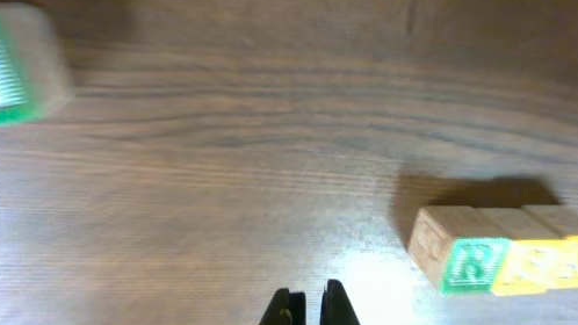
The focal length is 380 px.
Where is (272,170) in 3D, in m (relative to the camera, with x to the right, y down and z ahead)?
(-0.007, 0.003, 0.165)

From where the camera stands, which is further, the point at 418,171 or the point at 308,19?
the point at 418,171

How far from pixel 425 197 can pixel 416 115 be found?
4.4cm

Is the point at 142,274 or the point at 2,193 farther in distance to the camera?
the point at 142,274

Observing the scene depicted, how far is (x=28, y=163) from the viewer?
14.6 cm

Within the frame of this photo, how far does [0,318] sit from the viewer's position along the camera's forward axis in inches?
6.65

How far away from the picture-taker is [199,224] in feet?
0.554

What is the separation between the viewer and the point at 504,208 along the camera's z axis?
0.195m

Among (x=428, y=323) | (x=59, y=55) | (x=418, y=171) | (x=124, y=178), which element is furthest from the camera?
(x=428, y=323)

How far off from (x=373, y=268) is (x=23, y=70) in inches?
6.69

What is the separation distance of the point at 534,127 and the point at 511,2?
2.44 inches

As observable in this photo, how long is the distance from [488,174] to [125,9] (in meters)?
0.176

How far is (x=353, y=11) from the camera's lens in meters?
0.146

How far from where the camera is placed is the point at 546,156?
189mm

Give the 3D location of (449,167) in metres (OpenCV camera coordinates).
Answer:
(0.078, 0.003, 0.181)

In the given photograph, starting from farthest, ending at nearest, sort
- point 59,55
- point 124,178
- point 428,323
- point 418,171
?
point 428,323, point 418,171, point 124,178, point 59,55

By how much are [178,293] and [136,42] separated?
0.376ft

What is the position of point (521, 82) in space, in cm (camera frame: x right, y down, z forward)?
(10.7, -3.7, 17.1)

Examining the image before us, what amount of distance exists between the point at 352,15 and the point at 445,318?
0.184 meters

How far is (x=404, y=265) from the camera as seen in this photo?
0.200 m

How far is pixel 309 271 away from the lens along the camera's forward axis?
0.623 ft

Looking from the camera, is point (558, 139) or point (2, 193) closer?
point (2, 193)

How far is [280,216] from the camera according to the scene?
0.573ft
